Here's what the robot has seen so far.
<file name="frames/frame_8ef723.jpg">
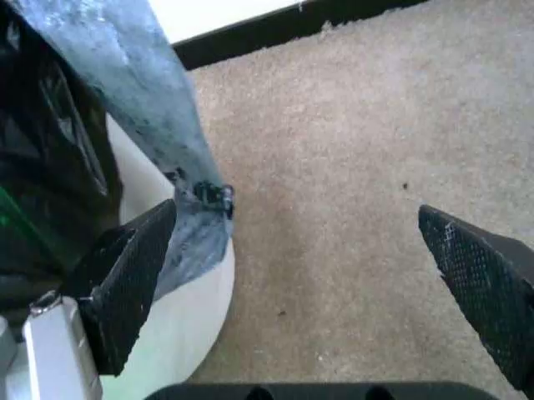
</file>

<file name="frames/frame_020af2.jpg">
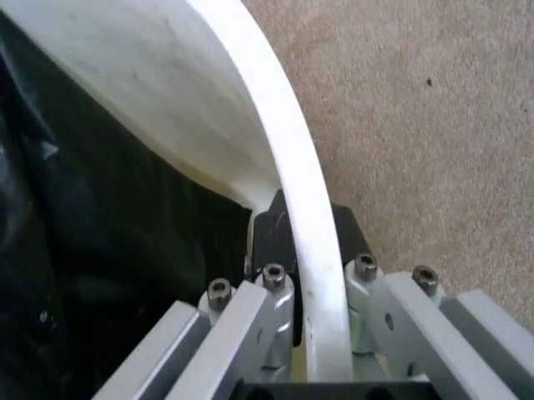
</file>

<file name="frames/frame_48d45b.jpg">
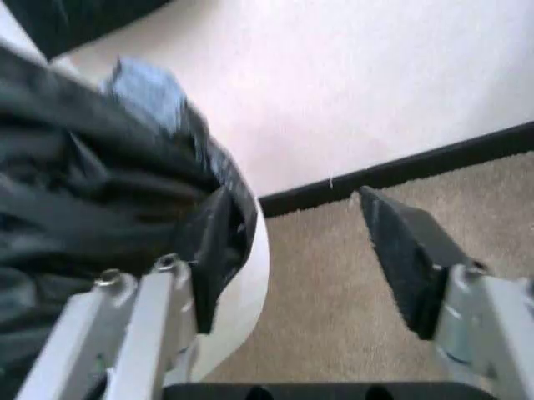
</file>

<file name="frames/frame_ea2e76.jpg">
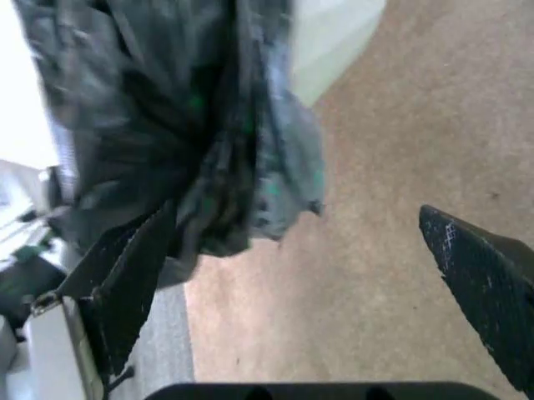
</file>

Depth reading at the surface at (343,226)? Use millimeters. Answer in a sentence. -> The z-distance from the camera to the surface at (343,226) is 516 mm.
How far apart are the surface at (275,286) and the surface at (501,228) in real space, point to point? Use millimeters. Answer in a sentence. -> The straight-line distance between the surface at (275,286) and the surface at (501,228) is 405 mm.
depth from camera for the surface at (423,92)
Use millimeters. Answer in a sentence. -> The surface at (423,92) is at a depth of 457 mm.
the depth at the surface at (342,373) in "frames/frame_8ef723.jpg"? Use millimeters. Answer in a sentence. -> The camera sees the surface at (342,373) in "frames/frame_8ef723.jpg" at a depth of 256 mm.
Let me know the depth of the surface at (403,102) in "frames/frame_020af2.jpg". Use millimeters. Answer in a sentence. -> The estimated depth of the surface at (403,102) in "frames/frame_020af2.jpg" from the camera is 357 mm.
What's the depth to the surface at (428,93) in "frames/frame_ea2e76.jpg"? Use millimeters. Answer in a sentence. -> The surface at (428,93) in "frames/frame_ea2e76.jpg" has a depth from the camera of 452 mm.
